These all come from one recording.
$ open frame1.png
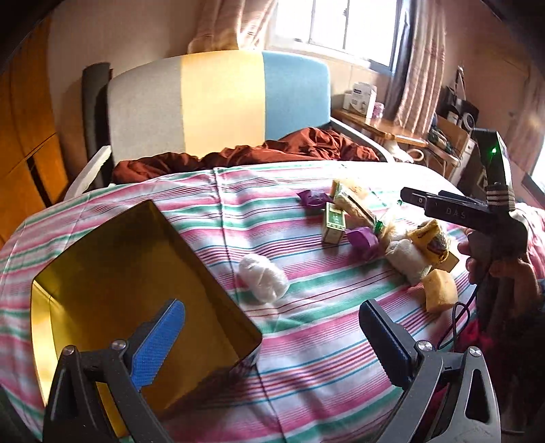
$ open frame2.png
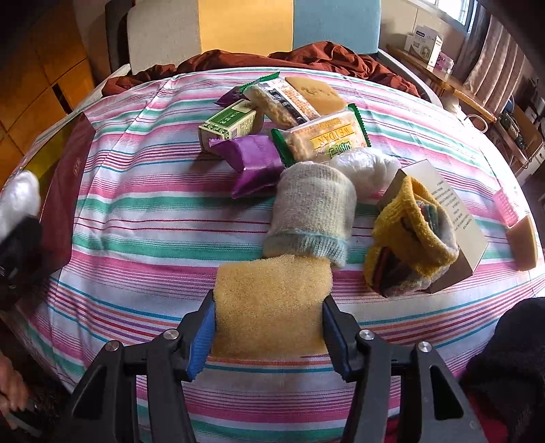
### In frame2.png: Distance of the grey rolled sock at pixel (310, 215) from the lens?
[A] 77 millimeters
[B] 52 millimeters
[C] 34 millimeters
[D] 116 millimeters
D

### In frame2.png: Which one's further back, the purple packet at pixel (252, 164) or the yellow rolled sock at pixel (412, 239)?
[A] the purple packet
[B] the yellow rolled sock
A

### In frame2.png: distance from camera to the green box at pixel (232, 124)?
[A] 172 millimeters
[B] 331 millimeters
A

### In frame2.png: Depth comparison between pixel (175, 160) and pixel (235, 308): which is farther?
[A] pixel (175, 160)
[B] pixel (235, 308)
A

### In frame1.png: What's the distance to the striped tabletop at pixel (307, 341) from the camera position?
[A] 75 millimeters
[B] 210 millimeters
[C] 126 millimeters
B

